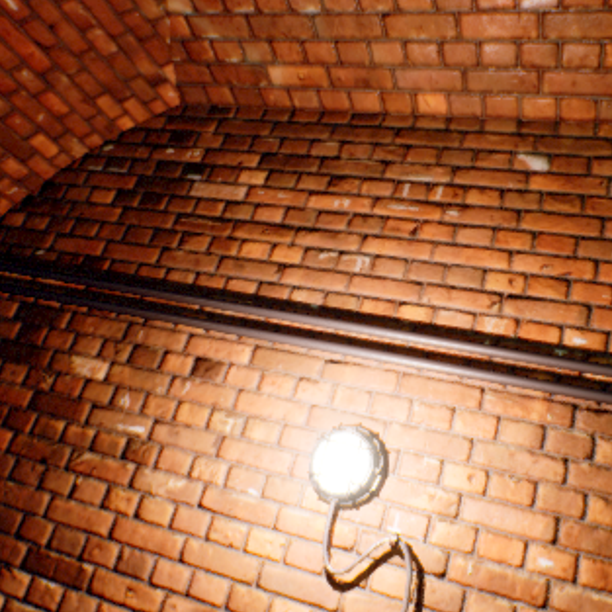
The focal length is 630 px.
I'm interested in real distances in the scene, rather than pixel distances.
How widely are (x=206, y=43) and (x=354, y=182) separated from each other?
0.96m

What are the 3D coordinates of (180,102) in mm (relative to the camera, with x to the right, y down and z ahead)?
(-617, -1054, 3315)

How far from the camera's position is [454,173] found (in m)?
2.55

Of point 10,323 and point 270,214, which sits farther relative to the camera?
point 10,323

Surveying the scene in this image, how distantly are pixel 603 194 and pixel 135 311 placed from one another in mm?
1983

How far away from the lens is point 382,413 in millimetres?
2256

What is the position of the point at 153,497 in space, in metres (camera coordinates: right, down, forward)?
(-0.54, 0.71, 2.47)

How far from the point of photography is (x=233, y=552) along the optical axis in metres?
2.27

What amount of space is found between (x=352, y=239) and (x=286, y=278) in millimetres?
322

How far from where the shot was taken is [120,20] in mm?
2877

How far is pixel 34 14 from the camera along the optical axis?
279 centimetres

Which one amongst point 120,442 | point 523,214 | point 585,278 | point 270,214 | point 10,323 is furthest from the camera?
point 10,323

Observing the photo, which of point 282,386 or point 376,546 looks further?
point 282,386

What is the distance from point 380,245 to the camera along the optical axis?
254cm

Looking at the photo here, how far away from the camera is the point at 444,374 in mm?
2223

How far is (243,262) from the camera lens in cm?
276

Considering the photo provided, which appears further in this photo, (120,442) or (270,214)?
(270,214)

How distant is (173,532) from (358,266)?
120 centimetres

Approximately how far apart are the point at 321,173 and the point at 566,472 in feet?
5.32

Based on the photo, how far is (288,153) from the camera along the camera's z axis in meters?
2.93

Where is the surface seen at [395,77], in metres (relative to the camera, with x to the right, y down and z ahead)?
(0.40, -0.99, 2.63)

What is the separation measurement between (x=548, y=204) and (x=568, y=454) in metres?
0.97

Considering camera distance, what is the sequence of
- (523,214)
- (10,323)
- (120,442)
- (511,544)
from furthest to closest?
(10,323)
(120,442)
(523,214)
(511,544)
